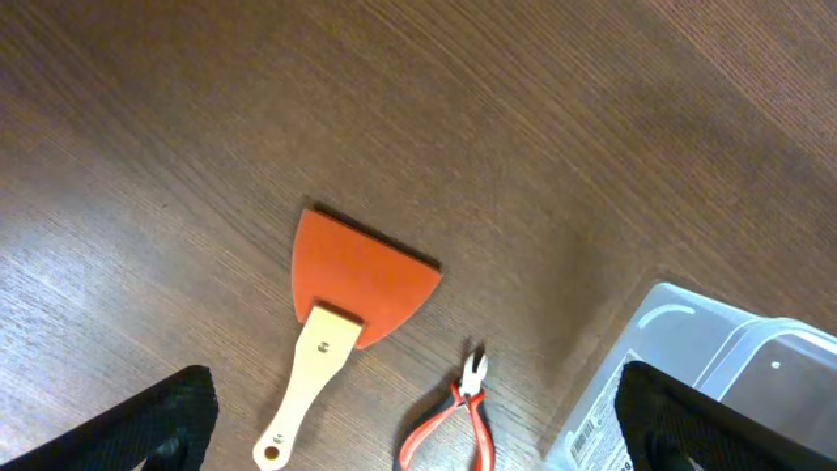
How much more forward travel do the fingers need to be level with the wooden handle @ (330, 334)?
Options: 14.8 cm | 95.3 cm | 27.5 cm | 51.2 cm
14.8 cm
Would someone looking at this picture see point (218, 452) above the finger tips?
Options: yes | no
no
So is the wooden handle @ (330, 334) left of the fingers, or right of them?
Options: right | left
left
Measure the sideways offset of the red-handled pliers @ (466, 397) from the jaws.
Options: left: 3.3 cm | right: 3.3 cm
right: 3.3 cm
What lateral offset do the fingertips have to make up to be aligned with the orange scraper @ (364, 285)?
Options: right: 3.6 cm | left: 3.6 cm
left: 3.6 cm
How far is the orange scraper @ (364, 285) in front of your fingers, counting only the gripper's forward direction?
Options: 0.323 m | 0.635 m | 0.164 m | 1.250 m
0.164 m
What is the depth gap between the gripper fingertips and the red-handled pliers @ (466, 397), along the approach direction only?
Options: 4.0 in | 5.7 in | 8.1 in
5.7 in
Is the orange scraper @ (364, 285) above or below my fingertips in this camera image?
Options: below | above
above
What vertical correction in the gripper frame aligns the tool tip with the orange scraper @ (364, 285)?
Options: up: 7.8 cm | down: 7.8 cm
down: 7.8 cm
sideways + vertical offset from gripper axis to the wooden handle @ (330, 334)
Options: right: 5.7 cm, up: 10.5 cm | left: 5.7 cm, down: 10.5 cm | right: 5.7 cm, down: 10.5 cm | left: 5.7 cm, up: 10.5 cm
left: 5.7 cm, down: 10.5 cm
